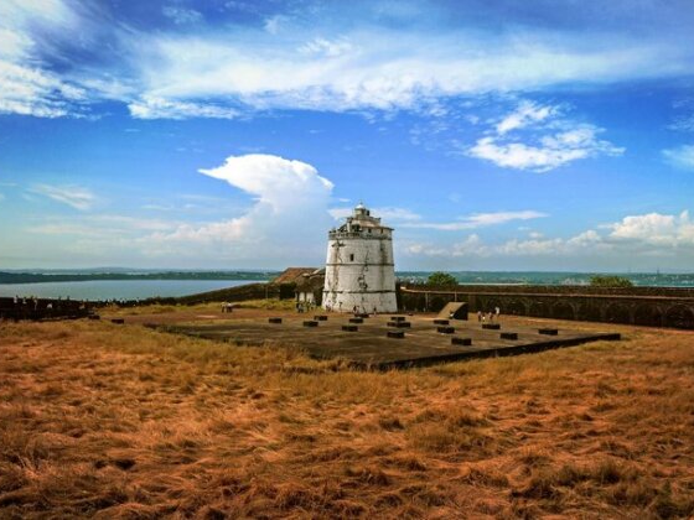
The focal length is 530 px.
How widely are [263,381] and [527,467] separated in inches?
270

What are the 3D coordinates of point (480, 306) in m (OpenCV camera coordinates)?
(10.55, 3.70, 41.92)

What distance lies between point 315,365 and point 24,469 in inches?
329

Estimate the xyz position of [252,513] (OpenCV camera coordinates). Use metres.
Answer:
(-0.90, 2.40, 5.04)

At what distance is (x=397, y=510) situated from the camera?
5.10m

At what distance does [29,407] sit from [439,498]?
684cm

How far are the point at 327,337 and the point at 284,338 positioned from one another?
174 cm

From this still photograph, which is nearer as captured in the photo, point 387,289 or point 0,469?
point 0,469

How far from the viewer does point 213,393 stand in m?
10.8

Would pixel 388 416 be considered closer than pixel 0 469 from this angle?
No

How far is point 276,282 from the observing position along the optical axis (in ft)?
191

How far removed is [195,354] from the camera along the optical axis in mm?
15422

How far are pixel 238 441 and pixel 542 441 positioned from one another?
14.0 ft

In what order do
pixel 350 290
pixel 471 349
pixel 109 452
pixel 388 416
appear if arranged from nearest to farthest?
pixel 109 452 < pixel 388 416 < pixel 471 349 < pixel 350 290

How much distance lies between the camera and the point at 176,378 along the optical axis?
39.3 feet

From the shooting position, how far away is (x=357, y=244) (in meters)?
43.6

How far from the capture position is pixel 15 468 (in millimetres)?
5800

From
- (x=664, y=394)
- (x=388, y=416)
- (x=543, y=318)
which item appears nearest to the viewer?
(x=388, y=416)

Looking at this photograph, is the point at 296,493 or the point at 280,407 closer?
the point at 296,493

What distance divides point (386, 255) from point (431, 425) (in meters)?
36.5

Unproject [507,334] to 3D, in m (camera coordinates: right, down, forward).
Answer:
(6.18, 2.89, 20.35)

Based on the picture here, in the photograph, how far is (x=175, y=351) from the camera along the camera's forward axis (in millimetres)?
16278

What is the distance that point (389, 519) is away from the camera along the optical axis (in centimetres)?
494
